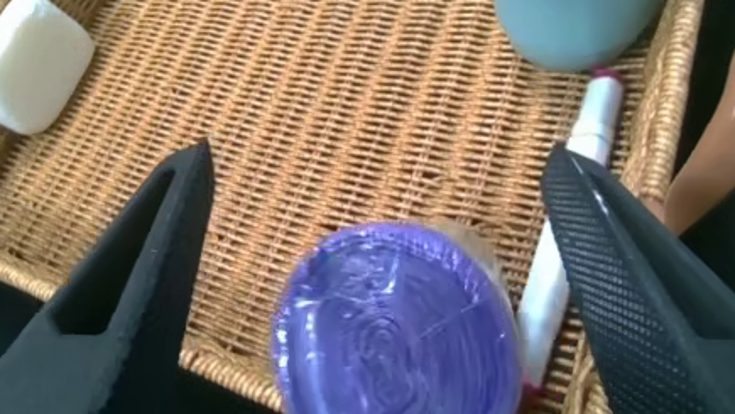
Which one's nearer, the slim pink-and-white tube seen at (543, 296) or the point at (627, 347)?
The point at (627, 347)
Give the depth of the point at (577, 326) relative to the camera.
22.3 centimeters
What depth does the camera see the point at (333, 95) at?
31.0 centimeters
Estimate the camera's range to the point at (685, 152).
25.7 centimeters
